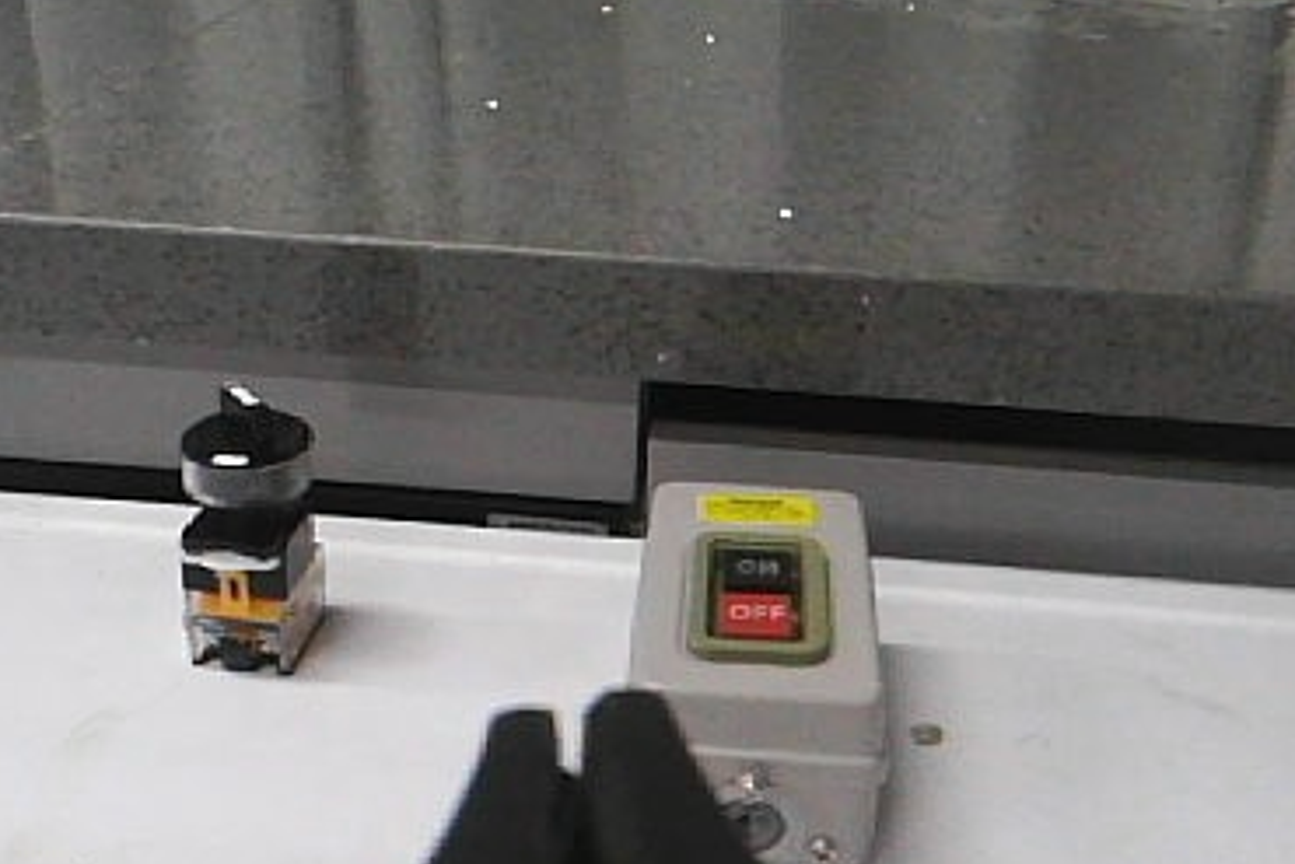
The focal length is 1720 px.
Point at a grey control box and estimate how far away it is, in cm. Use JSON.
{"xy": [757, 711], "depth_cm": 37.7}
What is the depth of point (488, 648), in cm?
48.2
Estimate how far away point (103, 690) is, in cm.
45.8
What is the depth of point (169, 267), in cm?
51.4
